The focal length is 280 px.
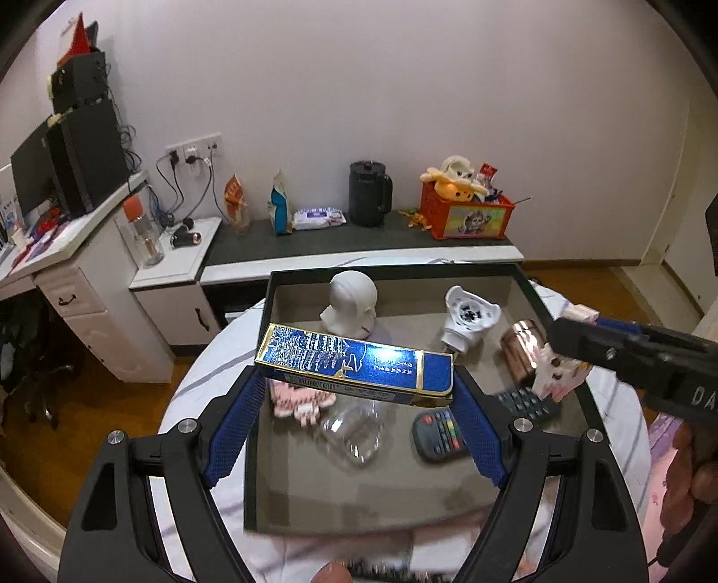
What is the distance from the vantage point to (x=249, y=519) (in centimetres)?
11.8

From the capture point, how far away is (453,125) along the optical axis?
2.939ft

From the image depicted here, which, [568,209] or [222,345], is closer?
[222,345]

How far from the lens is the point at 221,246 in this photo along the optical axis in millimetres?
945

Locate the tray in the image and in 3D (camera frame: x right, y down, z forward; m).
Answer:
(516, 475), at (0.042, 0.047, 0.050)

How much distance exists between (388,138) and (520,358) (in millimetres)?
960

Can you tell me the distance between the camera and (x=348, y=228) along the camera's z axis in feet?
3.35

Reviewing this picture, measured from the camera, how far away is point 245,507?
121 millimetres

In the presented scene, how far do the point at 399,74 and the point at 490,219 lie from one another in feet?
2.12

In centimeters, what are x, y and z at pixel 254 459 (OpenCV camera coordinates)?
(-6.6, 11.2, 15.6)

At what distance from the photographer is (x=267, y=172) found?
3.136ft

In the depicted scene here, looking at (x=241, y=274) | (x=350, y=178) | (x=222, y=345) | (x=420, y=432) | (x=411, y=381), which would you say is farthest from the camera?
(x=350, y=178)

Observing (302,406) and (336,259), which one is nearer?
(302,406)

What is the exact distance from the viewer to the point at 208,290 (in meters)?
0.85

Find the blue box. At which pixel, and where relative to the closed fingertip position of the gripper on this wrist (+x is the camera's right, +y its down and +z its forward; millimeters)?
(355, 366), offset (1, -8, -27)

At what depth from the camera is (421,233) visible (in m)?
1.01

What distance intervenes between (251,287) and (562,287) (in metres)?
1.75

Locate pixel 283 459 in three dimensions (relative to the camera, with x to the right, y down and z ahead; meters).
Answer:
(-0.056, 0.134, 0.192)

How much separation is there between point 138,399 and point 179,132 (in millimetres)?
1127
